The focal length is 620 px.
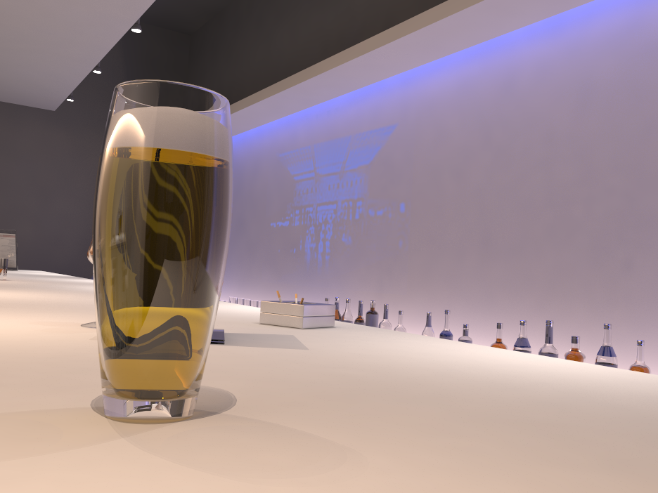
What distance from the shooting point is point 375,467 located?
383mm

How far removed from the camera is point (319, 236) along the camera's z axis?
4.65 m

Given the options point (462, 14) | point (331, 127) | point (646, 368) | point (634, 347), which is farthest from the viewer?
point (331, 127)

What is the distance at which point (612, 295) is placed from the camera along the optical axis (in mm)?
2639

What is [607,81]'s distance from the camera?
2.73 metres

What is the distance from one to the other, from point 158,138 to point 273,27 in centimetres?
551

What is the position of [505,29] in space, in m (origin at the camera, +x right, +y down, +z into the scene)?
(0.85, -1.05, 3.00)

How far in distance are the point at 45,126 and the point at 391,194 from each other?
4.43 meters

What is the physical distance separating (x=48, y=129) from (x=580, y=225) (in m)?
5.74

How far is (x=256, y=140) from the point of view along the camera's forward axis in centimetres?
570

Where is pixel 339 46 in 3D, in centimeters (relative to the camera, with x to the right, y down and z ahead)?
(8, -149, 463)

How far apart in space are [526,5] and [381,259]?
70.3 inches

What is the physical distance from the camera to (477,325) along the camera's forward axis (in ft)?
10.7

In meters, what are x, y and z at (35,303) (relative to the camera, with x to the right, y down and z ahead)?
(-0.75, 0.15, 1.60)

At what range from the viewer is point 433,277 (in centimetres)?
357

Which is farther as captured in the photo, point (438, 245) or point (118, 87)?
point (438, 245)

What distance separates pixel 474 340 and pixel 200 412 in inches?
115

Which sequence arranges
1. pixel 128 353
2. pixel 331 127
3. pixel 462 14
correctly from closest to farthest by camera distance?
1. pixel 128 353
2. pixel 462 14
3. pixel 331 127

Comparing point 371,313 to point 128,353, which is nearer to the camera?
point 128,353

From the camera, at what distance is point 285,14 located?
542 cm

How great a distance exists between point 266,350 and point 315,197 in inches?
152

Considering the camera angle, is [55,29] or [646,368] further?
[55,29]

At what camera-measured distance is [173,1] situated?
656cm
